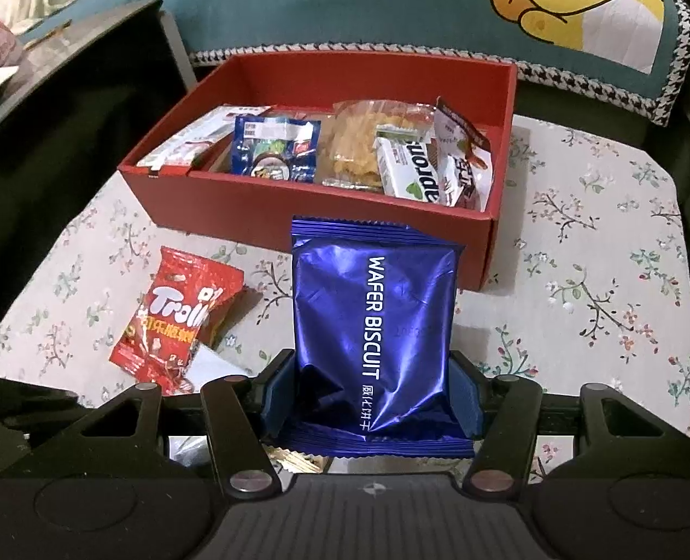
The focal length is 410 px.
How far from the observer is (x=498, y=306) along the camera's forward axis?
246 mm

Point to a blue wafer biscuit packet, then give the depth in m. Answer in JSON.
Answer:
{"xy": [375, 324], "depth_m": 0.147}

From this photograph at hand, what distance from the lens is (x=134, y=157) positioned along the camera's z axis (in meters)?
0.297

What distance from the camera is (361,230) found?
16.5 centimetres

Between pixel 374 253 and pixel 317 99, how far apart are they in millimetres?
292

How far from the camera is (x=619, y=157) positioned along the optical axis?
308 mm

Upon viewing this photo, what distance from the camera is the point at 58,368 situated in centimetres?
27.8

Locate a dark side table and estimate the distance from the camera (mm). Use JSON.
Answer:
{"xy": [47, 78], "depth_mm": 340}

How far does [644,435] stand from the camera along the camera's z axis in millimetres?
62

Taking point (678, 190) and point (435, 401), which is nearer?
point (435, 401)

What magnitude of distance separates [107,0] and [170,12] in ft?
0.967

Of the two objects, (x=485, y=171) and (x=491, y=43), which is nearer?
(x=485, y=171)

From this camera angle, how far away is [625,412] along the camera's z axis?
7.0cm

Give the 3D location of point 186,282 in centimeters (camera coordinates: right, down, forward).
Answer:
(-11.4, 0.3, 27.9)

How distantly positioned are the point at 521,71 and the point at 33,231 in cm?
66.6

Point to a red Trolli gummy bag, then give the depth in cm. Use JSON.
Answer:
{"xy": [179, 318], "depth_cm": 26.4}

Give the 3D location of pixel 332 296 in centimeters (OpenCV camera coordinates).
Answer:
(-0.5, 0.6, 15.3)

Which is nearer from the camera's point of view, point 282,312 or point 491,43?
point 282,312

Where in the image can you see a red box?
(322, 210)

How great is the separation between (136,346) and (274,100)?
291 mm

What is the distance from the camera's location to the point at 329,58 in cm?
34.5
